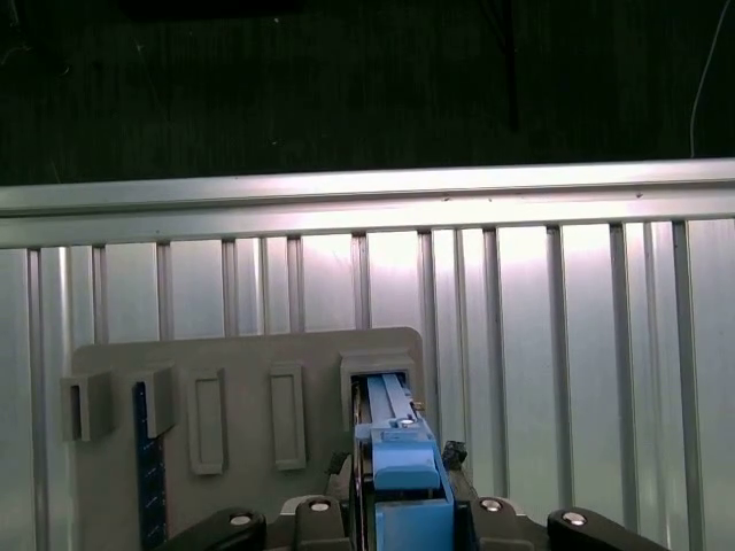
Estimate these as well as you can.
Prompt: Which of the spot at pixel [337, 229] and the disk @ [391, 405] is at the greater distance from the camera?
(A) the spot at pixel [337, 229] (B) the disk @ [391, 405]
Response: A

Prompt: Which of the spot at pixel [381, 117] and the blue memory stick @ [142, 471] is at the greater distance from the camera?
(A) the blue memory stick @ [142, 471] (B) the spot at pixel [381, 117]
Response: B

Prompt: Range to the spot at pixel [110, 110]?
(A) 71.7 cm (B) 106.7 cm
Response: B

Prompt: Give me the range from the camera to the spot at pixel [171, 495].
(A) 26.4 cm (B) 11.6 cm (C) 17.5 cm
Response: A

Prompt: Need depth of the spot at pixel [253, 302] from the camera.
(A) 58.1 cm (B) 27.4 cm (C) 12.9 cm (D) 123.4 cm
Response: B

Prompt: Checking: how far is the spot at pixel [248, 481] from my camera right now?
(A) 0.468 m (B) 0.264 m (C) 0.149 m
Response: B

